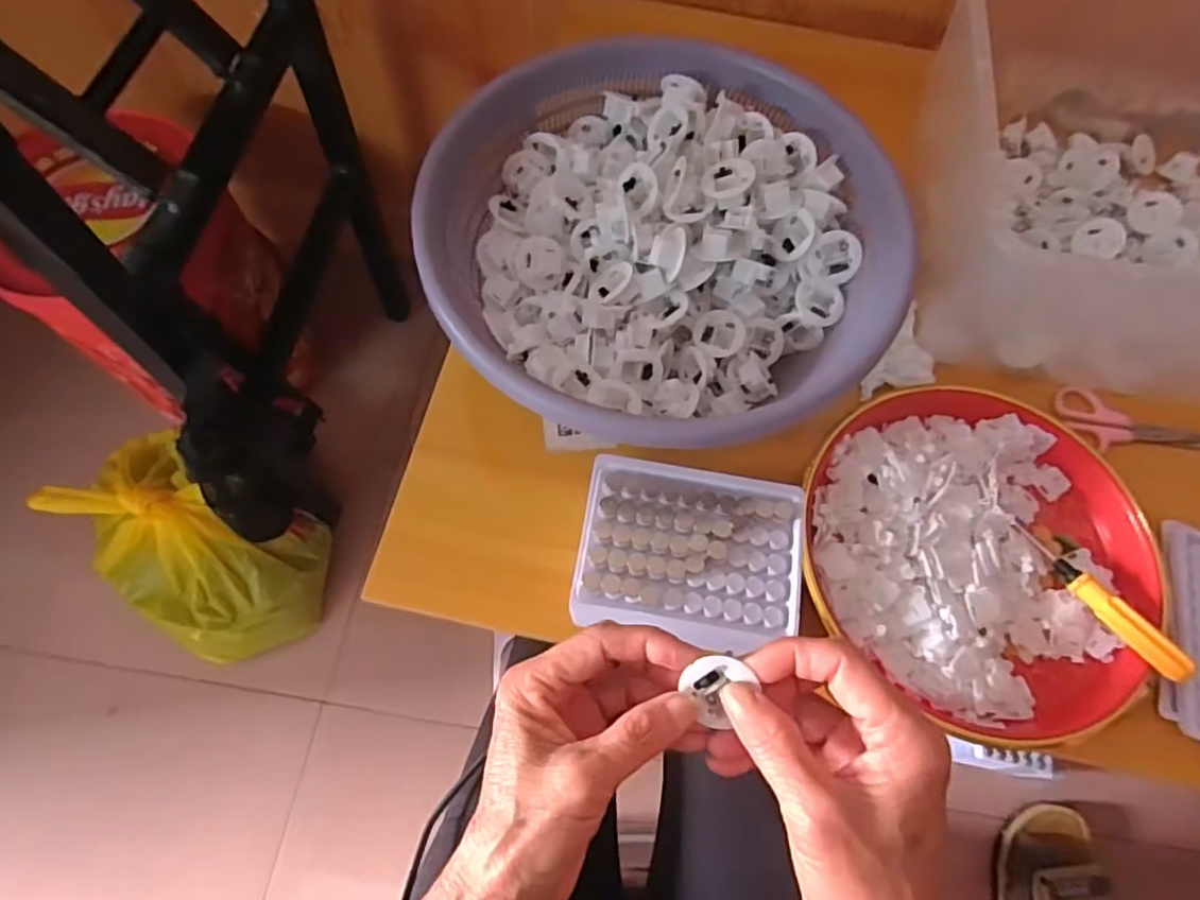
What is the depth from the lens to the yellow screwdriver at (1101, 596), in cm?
39.9
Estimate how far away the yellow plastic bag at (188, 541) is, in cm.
84.4
